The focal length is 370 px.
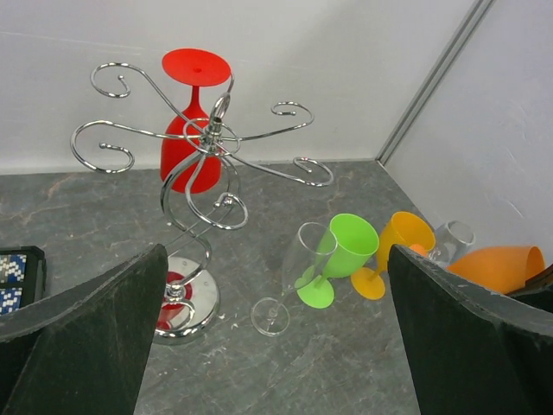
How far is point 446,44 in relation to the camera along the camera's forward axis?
882 millimetres

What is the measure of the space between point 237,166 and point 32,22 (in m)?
0.450

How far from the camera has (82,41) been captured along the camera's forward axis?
579 mm

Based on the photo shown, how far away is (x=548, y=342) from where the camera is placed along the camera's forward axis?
0.196 feet

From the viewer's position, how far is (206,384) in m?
0.516

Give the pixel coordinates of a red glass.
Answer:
(205, 176)

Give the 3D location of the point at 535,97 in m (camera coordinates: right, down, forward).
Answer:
(0.531, -0.226, 0.748)

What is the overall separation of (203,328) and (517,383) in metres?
0.539

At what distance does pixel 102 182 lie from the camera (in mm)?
705

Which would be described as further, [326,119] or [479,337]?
[326,119]

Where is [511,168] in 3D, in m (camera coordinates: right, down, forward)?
(0.515, -0.086, 0.803)

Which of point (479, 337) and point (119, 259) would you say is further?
point (119, 259)

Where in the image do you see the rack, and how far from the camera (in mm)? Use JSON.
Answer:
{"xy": [202, 303], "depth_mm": 577}

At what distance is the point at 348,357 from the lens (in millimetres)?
611

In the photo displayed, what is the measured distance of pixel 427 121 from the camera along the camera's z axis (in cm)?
97.8

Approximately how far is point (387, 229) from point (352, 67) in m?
0.398

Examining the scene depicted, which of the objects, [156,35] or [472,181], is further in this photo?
[472,181]

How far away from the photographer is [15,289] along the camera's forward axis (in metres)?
0.466

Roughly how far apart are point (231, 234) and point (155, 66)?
329mm
